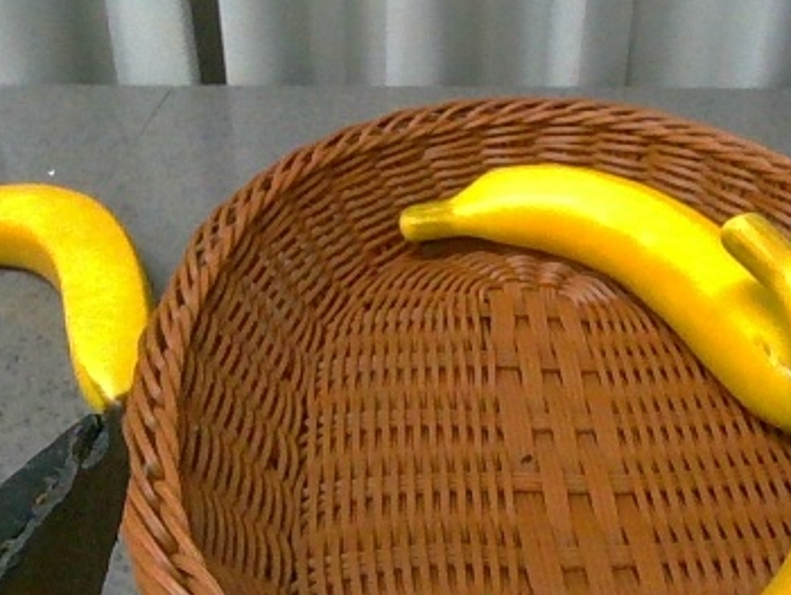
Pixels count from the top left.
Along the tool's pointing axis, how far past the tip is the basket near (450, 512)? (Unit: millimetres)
122 millimetres

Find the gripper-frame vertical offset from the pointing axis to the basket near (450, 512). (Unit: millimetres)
down: 146 millimetres

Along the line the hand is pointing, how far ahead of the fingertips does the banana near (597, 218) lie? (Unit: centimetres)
24.7 centimetres

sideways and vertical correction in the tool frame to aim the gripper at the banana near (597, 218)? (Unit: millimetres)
right: 76 millimetres / down: 112 millimetres

